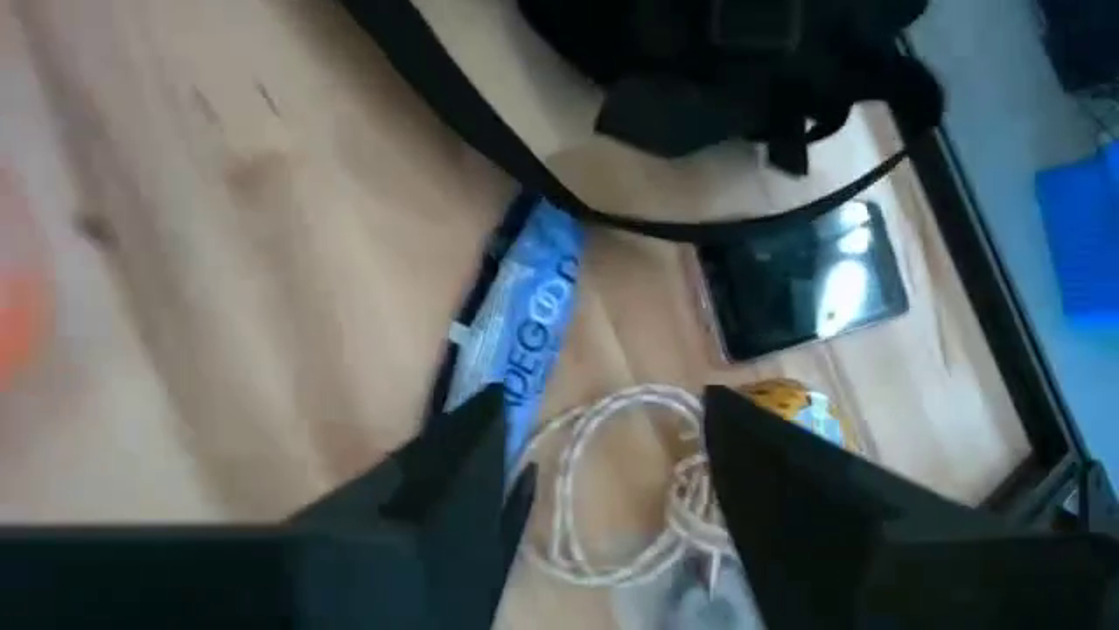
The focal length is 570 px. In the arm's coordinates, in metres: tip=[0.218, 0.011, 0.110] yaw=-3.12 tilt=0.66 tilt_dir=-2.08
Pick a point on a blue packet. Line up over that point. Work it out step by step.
Blue packet: pixel (532, 324)
Spot straight below the gripper: (467, 422)
Gap right in the image ≈ 0.025 m
Gap up in the image ≈ 0.040 m
Image right, in the arm's axes = (cos(yaw), sin(yaw)) = (cos(-3.12), sin(-3.12)) = (-1.000, -0.022)
Image up, in the arm's axes = (-sin(yaw), cos(yaw)) = (0.022, -1.000)
Move = gap right × image right + gap up × image up = 0.025 × (-1.000, -0.022) + 0.040 × (0.022, -1.000) = (-0.024, -0.041) m
Goal = tip + move = (0.218, 0.011) + (-0.024, -0.041) = (0.194, -0.030) m
Length of the move = √((-0.024)² + (-0.041)²) = 0.048 m
Lined up already (within 0.02 m)? 0.048 ≥ 0.02, so no
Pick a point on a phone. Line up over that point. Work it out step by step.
Phone: pixel (805, 287)
Spot straight below the gripper: (467, 422)
Gap right in the image ≈ 0.187 m
Gap up in the image ≈ 0.074 m
Image right, in the arm's axes = (cos(yaw), sin(yaw)) = (cos(-3.12), sin(-3.12)) = (-1.000, -0.022)
Image up, in the arm's axes = (-sin(yaw), cos(yaw)) = (0.022, -1.000)
Move = gap right × image right + gap up × image up = 0.187 × (-1.000, -0.022) + 0.074 × (0.022, -1.000) = (-0.185, -0.078) m
Goal = tip + move = (0.218, 0.011) + (-0.185, -0.078) = (0.033, -0.067) m
Length of the move = √((-0.185)² + (-0.078)²) = 0.201 m
Lined up already (within 0.02 m)? 0.201 ≥ 0.02, so no
